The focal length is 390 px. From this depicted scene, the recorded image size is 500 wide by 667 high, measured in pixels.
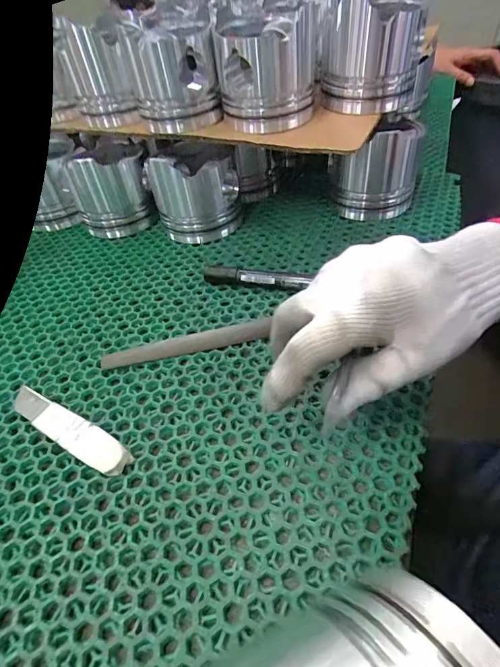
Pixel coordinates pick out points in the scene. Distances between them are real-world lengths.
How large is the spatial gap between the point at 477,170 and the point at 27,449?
3.125ft

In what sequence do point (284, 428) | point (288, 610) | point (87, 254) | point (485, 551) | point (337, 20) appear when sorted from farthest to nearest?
point (87, 254), point (337, 20), point (485, 551), point (284, 428), point (288, 610)

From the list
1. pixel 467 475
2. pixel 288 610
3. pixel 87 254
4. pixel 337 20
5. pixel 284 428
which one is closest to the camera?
pixel 288 610

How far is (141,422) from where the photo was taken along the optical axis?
27.1 centimetres

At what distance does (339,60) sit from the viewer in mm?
360

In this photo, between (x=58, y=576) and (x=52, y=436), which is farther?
(x=52, y=436)

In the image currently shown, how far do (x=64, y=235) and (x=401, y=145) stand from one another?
38.0 cm

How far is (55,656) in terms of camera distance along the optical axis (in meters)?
0.18

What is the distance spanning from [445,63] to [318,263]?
70.6 cm

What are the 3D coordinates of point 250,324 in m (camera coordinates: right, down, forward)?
(0.000, -0.007, 0.324)

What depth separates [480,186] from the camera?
881 millimetres

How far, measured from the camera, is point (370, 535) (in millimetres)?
207

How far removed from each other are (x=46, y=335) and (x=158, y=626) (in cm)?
24.5

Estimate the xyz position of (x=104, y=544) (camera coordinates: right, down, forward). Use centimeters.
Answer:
(-8.0, 11.6, 21.7)

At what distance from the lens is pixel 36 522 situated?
0.747 ft

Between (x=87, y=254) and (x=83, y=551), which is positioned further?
(x=87, y=254)

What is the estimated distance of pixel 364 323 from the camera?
19.7 centimetres

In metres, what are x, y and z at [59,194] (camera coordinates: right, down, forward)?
(-0.224, -0.163, 0.464)

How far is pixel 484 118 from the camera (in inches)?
29.60

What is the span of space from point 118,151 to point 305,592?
0.46m

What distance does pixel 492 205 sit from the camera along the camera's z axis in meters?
0.92

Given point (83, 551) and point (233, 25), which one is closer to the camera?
point (83, 551)

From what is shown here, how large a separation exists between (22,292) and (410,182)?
0.42m
